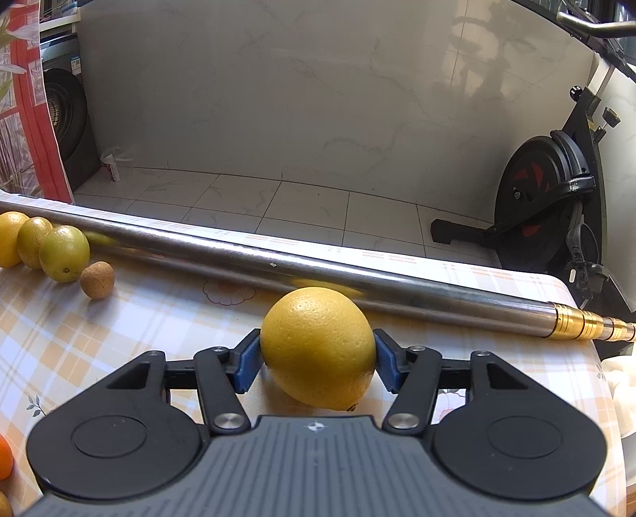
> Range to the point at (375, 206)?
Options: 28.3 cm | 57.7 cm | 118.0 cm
118.0 cm
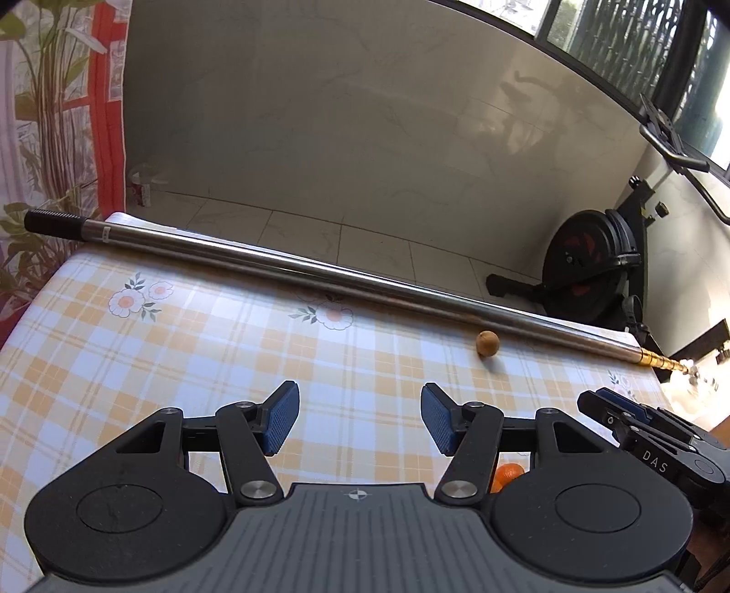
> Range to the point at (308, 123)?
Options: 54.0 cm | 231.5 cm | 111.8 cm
111.8 cm
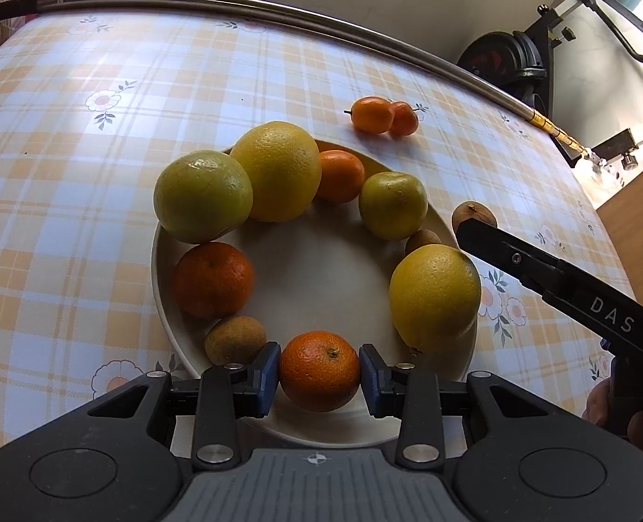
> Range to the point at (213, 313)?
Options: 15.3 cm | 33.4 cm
15.3 cm
